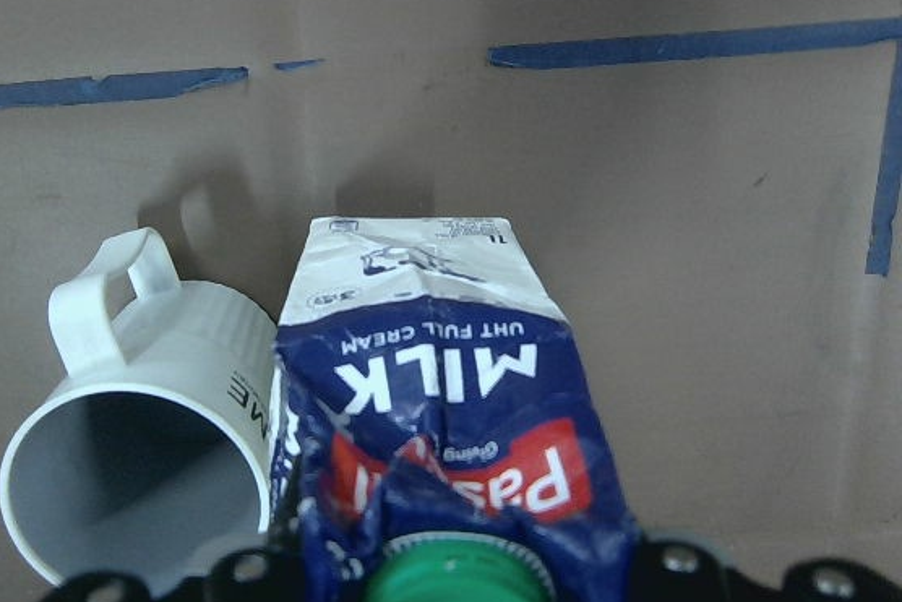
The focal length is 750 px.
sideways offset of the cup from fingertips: left by 109 millimeters
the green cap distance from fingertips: 43 millimeters
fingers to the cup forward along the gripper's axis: 136 millimeters
